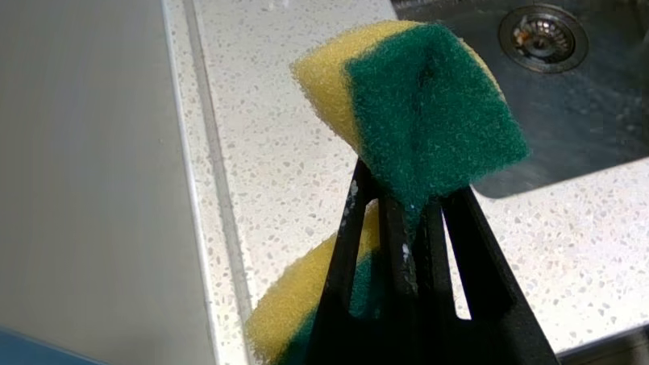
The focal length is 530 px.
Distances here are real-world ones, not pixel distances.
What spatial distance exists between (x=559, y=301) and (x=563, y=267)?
0.022m

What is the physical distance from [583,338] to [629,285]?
45 mm

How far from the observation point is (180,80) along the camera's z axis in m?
0.357

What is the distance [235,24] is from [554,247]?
10.79 inches

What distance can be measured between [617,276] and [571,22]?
1.578 ft

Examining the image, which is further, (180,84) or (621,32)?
(621,32)

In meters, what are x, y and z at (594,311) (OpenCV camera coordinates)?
(0.156, 0.075, 0.293)

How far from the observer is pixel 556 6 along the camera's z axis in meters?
0.683

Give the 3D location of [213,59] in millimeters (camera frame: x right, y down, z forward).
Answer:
(-81, -90, 387)

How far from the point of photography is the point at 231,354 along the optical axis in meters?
0.283

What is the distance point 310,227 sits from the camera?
330 mm

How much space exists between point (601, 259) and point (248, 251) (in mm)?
214

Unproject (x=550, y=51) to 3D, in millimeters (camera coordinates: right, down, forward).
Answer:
(289, -168, 652)

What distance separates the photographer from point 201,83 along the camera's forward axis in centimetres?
36.2

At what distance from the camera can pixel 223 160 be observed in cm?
35.7

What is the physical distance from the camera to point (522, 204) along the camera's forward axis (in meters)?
0.323

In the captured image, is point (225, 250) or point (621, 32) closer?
point (225, 250)

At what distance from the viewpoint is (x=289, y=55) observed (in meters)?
0.383

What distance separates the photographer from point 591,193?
324 mm

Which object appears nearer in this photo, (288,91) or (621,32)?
(288,91)

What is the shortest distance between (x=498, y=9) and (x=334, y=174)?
473 mm
